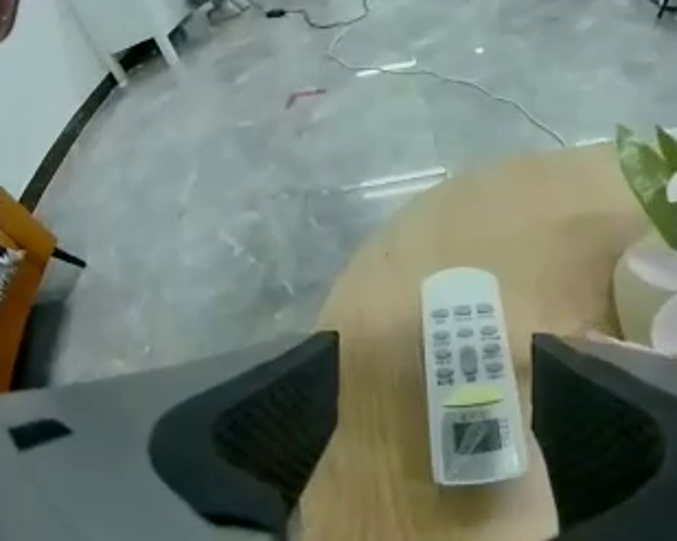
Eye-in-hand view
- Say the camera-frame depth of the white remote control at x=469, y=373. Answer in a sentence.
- Measured from the camera, the white remote control at x=469, y=373 is 18.9 cm away.
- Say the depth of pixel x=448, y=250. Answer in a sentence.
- Measured from the camera, pixel x=448, y=250 is 25.2 cm away.
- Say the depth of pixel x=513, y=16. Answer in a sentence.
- Measured from the camera, pixel x=513, y=16 is 109.4 cm away.
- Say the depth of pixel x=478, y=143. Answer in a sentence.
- Measured from the camera, pixel x=478, y=143 is 83.6 cm away.
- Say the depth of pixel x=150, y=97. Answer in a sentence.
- Measured from the camera, pixel x=150, y=97 is 158.2 cm away.
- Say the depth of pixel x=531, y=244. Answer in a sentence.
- Measured from the camera, pixel x=531, y=244 is 23.0 cm away.
